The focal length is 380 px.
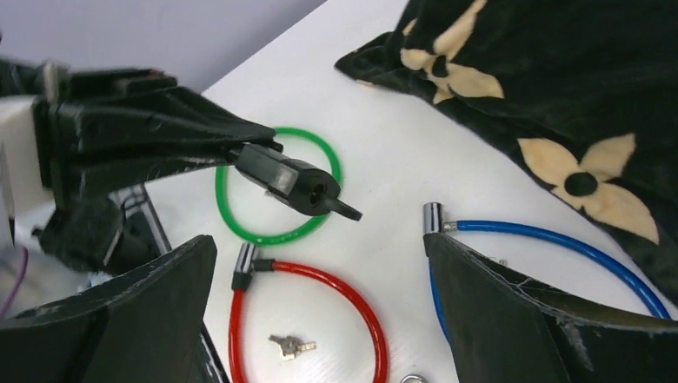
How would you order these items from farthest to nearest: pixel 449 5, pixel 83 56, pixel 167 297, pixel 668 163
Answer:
pixel 83 56 > pixel 449 5 > pixel 668 163 > pixel 167 297

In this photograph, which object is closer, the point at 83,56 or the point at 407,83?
the point at 407,83

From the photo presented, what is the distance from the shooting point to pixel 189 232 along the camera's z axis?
548 mm

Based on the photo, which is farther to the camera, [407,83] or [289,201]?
[407,83]

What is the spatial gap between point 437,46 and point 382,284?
0.896ft

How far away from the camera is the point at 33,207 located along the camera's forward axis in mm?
193

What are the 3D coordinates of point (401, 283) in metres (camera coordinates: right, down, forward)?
(0.067, 0.100, 0.409)

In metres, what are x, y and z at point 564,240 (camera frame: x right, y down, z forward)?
(0.222, 0.048, 0.375)

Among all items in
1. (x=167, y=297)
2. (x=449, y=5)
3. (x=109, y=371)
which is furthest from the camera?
(x=449, y=5)

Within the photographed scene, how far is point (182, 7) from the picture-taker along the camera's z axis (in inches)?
25.99

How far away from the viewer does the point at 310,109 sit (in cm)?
60.7

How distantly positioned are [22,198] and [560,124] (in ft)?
1.438

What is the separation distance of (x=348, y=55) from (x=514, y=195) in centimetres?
36.3

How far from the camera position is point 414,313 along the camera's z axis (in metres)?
0.389

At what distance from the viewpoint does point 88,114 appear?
186 millimetres

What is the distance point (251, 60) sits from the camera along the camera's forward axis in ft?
2.417

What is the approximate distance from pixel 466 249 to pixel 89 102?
0.202 m

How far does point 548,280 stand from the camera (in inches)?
14.48

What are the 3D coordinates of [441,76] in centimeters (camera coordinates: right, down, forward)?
(12.3, -13.8, 45.9)

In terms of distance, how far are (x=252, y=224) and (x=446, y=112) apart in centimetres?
30.3

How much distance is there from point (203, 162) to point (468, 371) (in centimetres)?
19.4

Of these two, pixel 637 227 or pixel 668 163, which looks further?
pixel 637 227

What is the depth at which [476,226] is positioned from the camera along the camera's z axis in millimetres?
407
